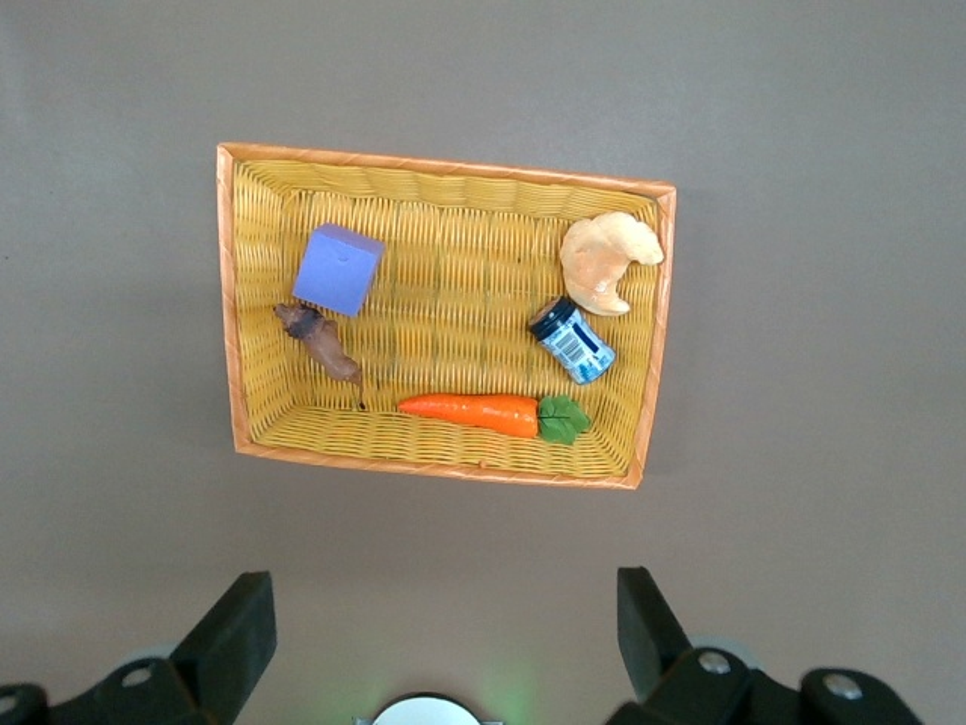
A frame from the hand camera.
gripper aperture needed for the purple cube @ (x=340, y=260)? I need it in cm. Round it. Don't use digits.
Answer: six centimetres
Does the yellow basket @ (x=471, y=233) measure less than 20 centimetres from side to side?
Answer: nope
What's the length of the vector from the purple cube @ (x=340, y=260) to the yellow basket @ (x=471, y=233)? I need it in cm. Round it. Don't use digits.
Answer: thirteen centimetres
